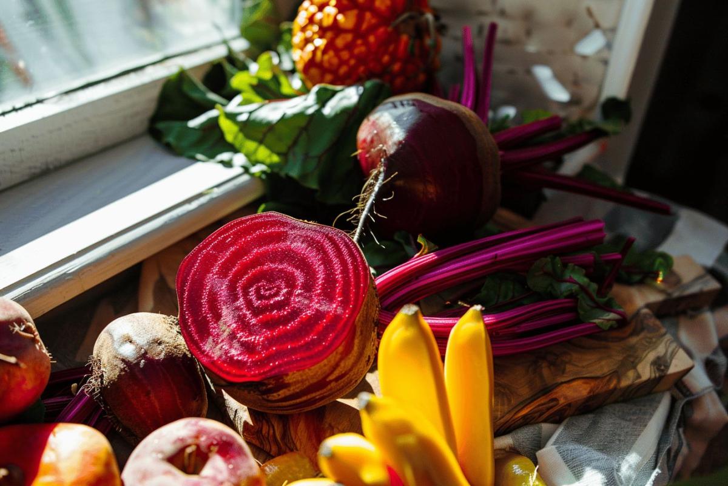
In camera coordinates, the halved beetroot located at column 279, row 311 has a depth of 30.9cm.
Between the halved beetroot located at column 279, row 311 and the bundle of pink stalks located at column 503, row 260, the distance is 12.9cm.
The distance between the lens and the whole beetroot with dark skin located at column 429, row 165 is 37.5cm.
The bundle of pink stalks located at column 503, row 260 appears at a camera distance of 37.9cm.
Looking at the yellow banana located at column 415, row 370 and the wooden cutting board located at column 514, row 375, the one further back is the wooden cutting board.
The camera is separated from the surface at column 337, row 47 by 43.3cm.
